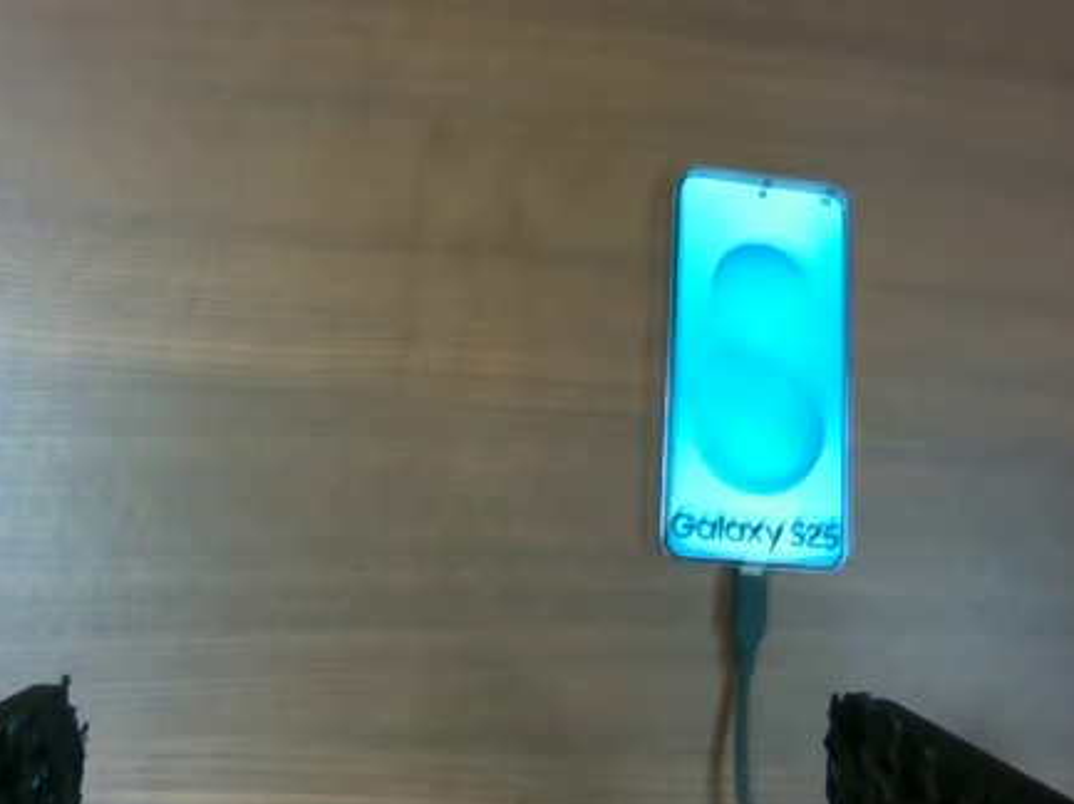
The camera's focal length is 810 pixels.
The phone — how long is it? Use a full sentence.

Measured along its longest side, the phone is about 14.9 centimetres.

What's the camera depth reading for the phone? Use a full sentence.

The camera sees the phone at a depth of 30.0 centimetres.

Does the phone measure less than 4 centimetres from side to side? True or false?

False

